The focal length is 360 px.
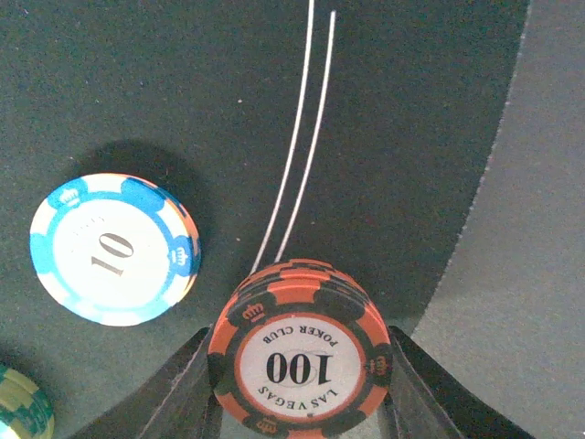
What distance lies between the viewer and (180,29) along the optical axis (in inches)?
3.33

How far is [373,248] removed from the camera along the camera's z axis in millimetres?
101

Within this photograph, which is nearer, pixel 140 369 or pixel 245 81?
pixel 245 81

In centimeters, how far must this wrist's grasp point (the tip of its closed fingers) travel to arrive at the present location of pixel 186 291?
3.3

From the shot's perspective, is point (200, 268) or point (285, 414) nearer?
point (285, 414)

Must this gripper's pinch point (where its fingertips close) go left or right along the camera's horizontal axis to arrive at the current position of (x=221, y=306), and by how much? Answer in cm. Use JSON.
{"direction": "left", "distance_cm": 2.2}

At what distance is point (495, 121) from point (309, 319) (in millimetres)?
71

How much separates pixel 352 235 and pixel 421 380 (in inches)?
1.76

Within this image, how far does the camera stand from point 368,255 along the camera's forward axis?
3.99 inches

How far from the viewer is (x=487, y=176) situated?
3.85 inches

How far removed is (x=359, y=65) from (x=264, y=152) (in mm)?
32

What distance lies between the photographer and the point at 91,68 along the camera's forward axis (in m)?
0.086

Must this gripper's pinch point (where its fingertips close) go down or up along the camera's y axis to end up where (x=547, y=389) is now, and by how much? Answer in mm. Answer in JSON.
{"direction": "down", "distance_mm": 23}

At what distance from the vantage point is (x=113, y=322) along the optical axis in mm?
94

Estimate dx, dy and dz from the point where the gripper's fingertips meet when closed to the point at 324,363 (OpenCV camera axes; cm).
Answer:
(0.5, -0.3, -2.0)

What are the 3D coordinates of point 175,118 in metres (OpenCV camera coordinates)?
(-0.029, -0.026, 0.090)

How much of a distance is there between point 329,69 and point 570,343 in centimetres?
11.4

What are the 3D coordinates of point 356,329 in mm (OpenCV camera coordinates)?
(14, 23, 74)

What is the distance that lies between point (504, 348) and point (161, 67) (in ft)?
0.426

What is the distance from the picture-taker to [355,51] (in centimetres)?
8.7

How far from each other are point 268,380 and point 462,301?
0.066 m

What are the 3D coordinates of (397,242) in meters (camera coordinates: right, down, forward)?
(0.030, 0.006, 0.101)

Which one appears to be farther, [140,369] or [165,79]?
[140,369]

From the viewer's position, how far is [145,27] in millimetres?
84

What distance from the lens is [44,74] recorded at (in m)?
0.086
